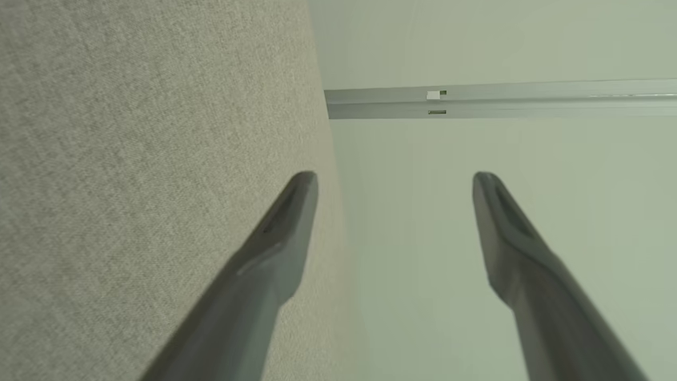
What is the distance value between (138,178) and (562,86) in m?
0.685

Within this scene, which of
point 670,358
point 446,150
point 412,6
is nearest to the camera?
point 412,6

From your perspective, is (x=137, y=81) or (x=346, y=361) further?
(x=346, y=361)

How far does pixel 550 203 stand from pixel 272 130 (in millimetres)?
672

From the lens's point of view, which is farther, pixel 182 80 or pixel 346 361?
pixel 346 361

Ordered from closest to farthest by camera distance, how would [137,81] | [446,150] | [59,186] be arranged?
[59,186], [137,81], [446,150]

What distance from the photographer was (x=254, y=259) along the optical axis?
7.9 centimetres

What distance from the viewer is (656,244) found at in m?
0.729

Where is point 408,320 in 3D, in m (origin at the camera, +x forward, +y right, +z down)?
(1.073, 0.192, 0.354)

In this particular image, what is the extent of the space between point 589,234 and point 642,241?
4.16 inches

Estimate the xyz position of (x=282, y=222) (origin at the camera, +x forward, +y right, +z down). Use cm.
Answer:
(8.8, -1.2, 0.7)

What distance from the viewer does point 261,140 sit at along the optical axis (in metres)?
0.268

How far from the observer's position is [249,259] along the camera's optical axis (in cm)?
8.0

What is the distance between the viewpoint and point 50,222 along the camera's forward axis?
0.461 feet

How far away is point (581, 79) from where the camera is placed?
0.619 metres

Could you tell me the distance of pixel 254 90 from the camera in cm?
25.7

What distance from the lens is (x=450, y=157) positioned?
2.533ft

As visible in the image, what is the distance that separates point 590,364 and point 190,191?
185 millimetres

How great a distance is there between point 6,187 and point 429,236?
0.837 meters

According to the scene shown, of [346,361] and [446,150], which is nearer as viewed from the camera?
[346,361]

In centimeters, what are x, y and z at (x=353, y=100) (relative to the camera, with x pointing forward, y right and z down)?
(75.9, 3.0, -17.8)

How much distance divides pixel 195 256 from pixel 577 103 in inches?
26.65

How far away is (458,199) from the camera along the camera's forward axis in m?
0.821
